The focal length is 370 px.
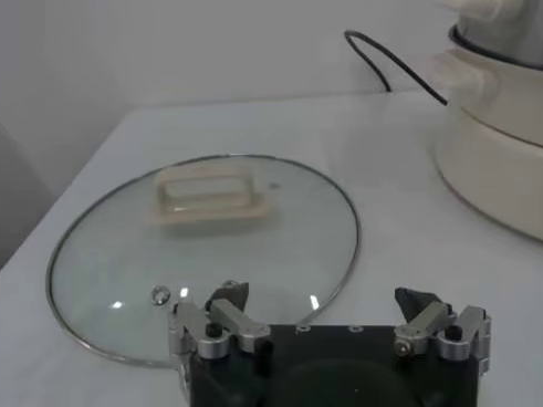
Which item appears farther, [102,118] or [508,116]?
[102,118]

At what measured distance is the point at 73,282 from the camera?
1.023 ft

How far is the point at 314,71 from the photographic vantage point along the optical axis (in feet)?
1.979

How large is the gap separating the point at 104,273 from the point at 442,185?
34.7cm

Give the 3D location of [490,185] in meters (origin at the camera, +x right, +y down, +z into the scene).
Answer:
(0.199, -0.017, 0.315)

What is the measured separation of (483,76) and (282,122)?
1.021ft

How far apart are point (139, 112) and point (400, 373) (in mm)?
591

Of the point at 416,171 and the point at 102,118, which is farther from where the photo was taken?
the point at 102,118

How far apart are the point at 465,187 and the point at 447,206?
2.6cm

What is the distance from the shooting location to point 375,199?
0.378 m

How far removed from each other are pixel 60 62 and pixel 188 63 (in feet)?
0.620

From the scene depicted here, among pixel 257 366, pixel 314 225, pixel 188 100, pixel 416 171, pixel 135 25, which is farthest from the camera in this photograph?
pixel 188 100

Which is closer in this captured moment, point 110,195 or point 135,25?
point 110,195

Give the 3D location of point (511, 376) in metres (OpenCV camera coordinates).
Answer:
(0.151, 0.109, 0.215)

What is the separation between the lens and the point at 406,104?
0.582 metres

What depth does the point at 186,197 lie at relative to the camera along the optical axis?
0.341m

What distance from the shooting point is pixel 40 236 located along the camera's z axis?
0.375 metres

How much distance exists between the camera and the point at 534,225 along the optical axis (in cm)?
29.3

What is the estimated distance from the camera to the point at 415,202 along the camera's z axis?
369 millimetres

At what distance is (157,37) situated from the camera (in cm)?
56.4

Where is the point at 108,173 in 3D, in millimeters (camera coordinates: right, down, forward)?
(-199, -37, 466)

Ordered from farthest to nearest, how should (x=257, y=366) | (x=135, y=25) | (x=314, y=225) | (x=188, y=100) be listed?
(x=188, y=100), (x=135, y=25), (x=314, y=225), (x=257, y=366)

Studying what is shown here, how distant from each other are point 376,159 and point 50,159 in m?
0.560
